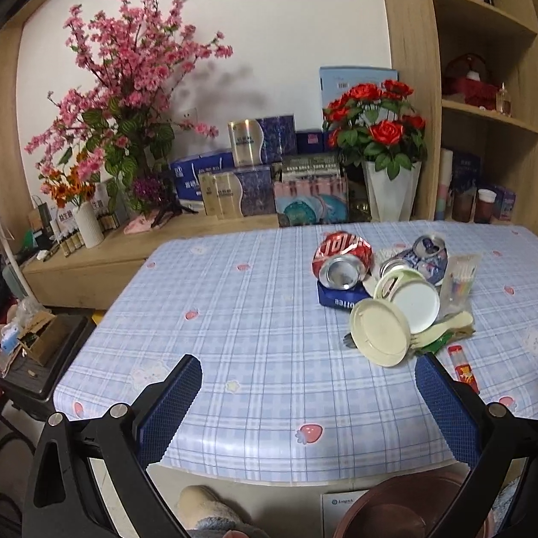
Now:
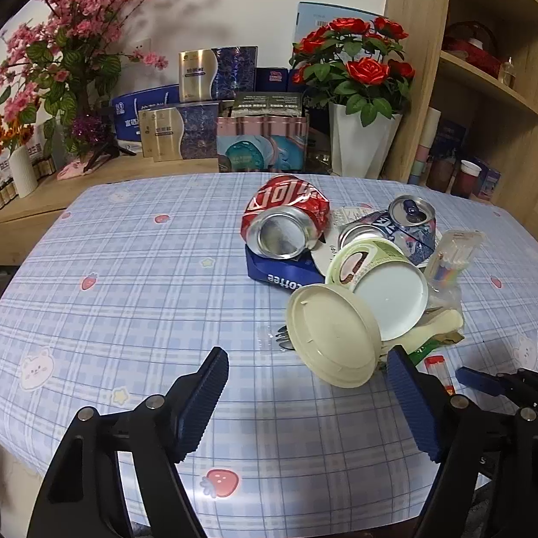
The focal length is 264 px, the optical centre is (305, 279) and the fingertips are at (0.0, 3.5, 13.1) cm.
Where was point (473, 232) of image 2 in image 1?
[473, 254]
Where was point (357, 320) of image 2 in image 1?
[396, 321]
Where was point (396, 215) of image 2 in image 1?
[418, 250]
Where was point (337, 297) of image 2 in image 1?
[382, 307]
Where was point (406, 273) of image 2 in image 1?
[423, 287]
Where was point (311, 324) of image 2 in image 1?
[366, 328]
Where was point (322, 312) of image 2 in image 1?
[373, 319]
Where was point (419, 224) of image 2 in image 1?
[434, 254]
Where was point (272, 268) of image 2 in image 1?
[338, 295]
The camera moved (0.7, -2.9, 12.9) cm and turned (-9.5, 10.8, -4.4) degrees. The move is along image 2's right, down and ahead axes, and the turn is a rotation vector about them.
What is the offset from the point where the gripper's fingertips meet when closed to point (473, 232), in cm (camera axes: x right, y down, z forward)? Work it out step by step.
Match in image 1: (473, 254)
Lens distortion: too large to triangulate
Depth by eye ≈ 23.8 cm
Right of the camera ≈ 17.9 cm
Down from the camera ≈ -5.0 cm
From the fingertips = (right, down, depth) - fingertips = (17.9, -5.0, 23.8) - (0.0, 3.5, 13.1) = (17.9, -8.5, 10.7) cm
Would closing now pinch that exact spot? no
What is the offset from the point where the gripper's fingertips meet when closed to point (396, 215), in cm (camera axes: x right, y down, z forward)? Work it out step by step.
Match in image 1: (418, 250)
Lens distortion: too large to triangulate
Depth by eye ≈ 28.1 cm
Right of the camera ≈ 10.2 cm
Down from the camera ≈ -7.3 cm
From the fingertips = (right, down, depth) - fingertips = (10.2, -7.3, 28.1) - (0.0, 3.5, 13.1) = (10.2, -10.8, 15.0) cm
Would closing now pinch that exact spot? no
